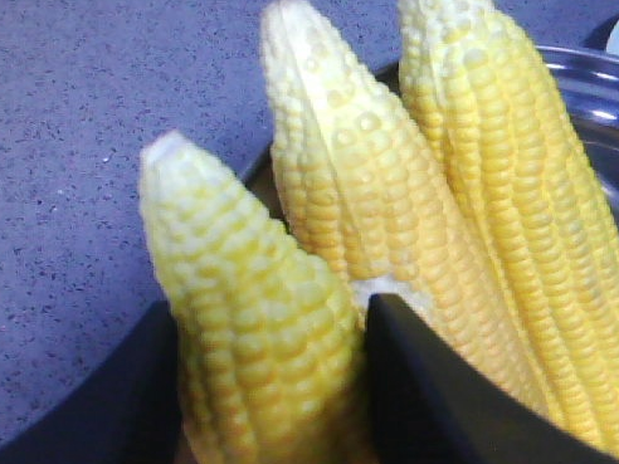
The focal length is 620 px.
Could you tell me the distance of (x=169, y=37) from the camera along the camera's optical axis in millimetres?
356

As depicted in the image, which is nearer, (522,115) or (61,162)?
(522,115)

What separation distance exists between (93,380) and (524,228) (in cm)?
12.8

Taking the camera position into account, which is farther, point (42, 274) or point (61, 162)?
point (61, 162)

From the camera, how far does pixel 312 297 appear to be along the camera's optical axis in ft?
0.361

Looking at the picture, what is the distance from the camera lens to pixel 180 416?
11.4 cm

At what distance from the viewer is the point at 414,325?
0.106 m

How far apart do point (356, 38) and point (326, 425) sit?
0.312 meters

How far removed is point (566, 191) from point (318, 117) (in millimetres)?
83

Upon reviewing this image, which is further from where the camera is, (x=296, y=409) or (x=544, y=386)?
(x=544, y=386)

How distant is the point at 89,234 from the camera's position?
29.9 cm

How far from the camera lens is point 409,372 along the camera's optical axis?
9.4cm

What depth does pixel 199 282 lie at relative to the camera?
4.20 inches

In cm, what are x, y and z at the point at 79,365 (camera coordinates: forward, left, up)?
(27.5, 10.1, -5.8)

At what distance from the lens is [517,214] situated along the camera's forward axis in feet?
0.578

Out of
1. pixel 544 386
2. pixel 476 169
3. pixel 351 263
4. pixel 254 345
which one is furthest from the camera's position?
pixel 544 386

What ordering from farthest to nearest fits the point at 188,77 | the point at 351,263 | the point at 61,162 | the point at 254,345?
1. the point at 188,77
2. the point at 61,162
3. the point at 351,263
4. the point at 254,345

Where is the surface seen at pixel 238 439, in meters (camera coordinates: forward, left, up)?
(0.113, 0.013, -0.036)

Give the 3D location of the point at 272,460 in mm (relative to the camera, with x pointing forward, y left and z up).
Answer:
(113, 7, -40)

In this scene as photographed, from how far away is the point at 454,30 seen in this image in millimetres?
161

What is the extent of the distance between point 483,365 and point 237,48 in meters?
0.257

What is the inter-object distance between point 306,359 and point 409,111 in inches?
3.30

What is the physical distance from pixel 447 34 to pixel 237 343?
10.0 centimetres
